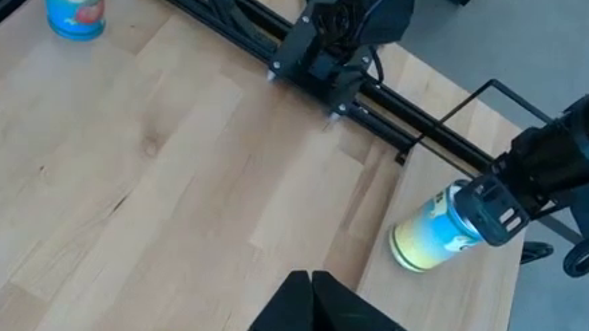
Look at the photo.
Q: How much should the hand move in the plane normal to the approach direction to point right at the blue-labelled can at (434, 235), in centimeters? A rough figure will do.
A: right 17 cm and down 12 cm
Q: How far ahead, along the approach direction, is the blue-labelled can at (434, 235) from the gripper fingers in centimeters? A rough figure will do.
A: about 32 cm
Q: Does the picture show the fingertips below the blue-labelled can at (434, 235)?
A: yes
